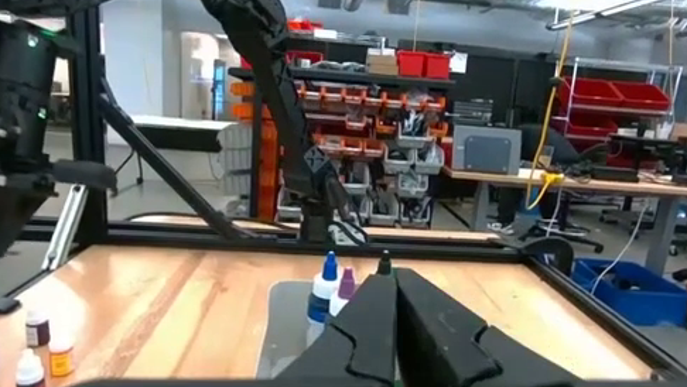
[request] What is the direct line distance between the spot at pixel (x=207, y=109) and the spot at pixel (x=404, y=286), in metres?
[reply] 4.9 metres.
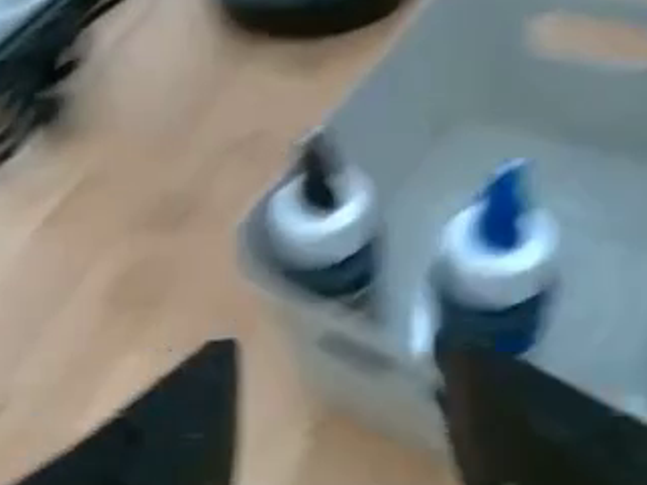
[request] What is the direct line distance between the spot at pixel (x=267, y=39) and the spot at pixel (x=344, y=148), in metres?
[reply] 0.2 metres.
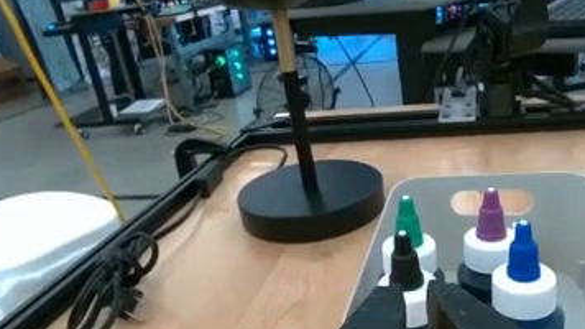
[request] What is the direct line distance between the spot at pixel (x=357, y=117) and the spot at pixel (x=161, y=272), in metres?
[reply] 0.4 metres.
